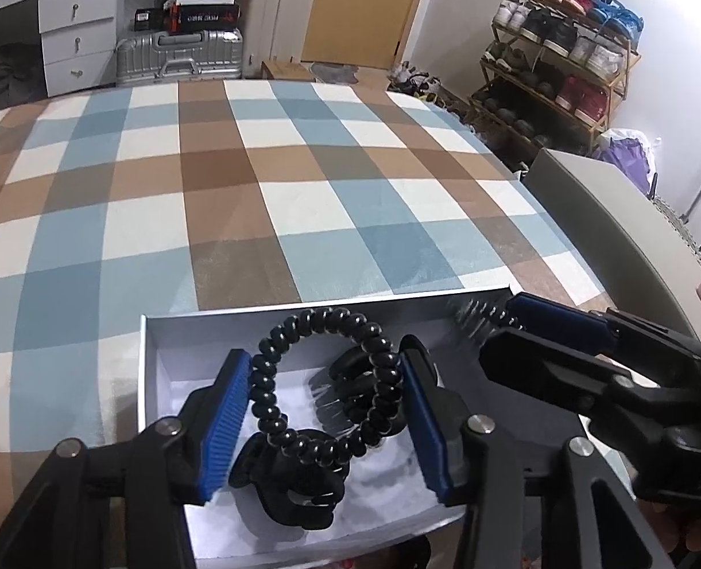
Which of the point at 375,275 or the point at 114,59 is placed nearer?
the point at 375,275

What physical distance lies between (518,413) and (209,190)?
269 millimetres

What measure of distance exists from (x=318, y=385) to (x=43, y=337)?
0.552 feet

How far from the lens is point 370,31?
183.3 centimetres

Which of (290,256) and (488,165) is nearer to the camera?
(290,256)

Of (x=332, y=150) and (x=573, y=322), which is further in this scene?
(x=332, y=150)

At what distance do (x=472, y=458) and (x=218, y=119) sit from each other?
0.389 metres

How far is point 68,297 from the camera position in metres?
0.169

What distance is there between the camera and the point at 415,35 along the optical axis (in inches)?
76.53

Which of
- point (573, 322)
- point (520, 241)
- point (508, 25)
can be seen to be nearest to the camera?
point (573, 322)

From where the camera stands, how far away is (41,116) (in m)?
0.270

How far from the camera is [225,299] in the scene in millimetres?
204

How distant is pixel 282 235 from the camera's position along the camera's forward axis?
0.823 ft

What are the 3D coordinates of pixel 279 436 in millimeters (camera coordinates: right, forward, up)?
(-22, 107, -50)

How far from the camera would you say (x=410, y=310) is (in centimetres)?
16.6

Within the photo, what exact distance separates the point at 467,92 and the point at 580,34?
0.926 meters

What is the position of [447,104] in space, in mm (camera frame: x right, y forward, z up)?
(545, 1698, 970)

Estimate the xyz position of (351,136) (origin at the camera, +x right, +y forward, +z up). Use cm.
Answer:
(0.3, 37.9, 16.9)

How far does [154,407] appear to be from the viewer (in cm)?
11.1

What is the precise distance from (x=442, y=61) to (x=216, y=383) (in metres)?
2.368

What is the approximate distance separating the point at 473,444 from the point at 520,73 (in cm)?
165.3

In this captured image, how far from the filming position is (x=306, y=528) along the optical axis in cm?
12.0

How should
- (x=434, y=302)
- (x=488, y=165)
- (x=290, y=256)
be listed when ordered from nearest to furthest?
(x=434, y=302) < (x=290, y=256) < (x=488, y=165)
